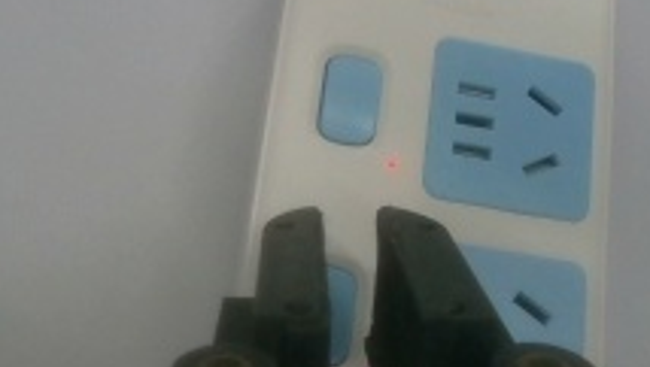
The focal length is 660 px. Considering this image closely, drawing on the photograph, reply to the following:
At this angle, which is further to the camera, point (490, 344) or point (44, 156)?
point (44, 156)

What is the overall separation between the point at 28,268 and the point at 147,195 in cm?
3.0

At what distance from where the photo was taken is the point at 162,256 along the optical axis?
147 millimetres

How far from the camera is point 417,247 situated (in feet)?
0.29

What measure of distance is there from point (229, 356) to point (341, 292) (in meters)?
0.05

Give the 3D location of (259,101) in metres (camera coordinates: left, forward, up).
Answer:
(0.016, 0.161, 0.020)

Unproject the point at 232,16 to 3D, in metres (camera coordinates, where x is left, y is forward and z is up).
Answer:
(0.023, 0.165, 0.041)

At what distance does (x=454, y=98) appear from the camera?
0.14 meters

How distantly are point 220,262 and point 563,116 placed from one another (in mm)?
80

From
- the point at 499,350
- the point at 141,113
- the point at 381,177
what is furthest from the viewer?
the point at 141,113

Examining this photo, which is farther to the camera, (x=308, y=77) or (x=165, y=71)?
(x=165, y=71)

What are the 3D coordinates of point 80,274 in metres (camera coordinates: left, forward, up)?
(0.054, 0.143, -0.020)

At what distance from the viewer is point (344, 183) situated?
5.06 inches

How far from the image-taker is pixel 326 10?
13.7 centimetres

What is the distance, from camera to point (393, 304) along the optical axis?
8.6cm

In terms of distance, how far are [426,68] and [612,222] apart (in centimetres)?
6.9

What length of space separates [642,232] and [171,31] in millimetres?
127

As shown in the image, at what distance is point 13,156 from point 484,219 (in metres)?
0.10

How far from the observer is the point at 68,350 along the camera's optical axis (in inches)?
5.46

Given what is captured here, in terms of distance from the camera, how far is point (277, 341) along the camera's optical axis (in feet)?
0.24

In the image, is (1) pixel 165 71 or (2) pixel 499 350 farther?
(1) pixel 165 71

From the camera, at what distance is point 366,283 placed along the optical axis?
12.2 cm

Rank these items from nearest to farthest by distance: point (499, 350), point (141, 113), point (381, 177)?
point (499, 350)
point (381, 177)
point (141, 113)
